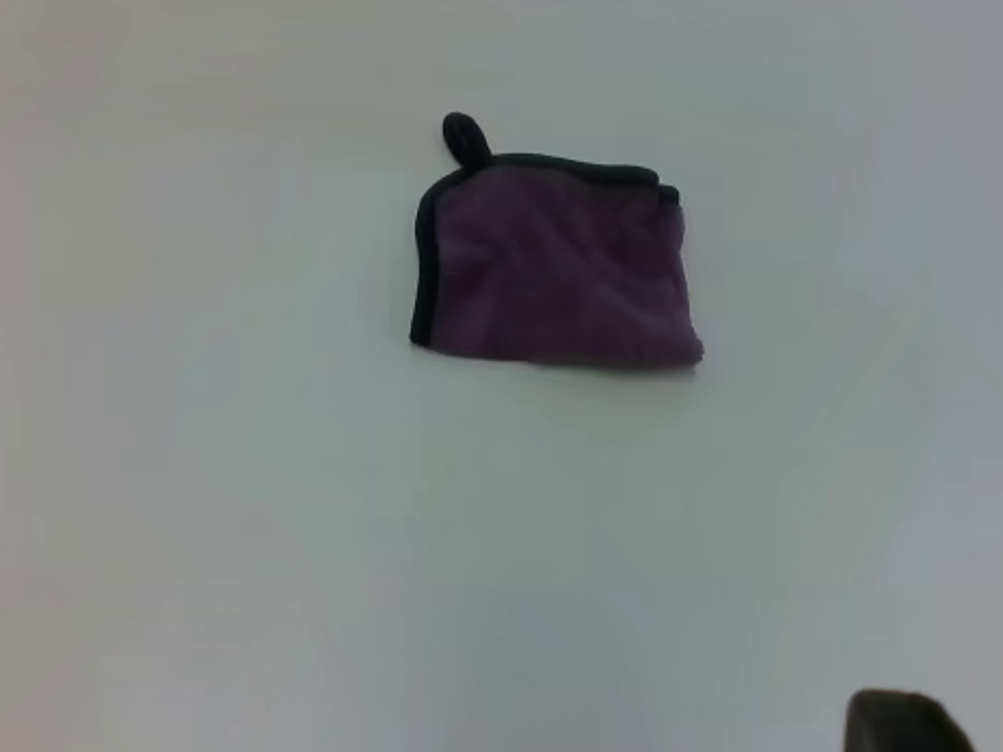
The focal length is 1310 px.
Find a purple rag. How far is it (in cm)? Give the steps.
Location: (556, 266)
Edges: (417, 231), (681, 255)
Size in pixels = sqrt((681 - 417)^2 + (255 - 231)^2) = 265 px
Physical size ≈ 12.1 cm
Distance from the camera = focal length * physical size / size in pixels = 1310 * 12.1 / 265 = 59.8 cm
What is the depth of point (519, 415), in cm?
56.0
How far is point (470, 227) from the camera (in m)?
0.595
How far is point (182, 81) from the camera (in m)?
0.639
